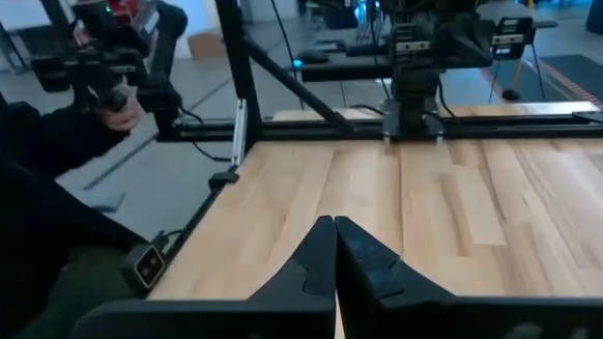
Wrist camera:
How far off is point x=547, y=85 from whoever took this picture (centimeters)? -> 287.9 cm.
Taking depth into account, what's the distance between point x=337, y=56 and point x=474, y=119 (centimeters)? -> About 54.5 cm apart.
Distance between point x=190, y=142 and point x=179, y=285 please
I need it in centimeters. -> About 47.9 cm, straight-line.
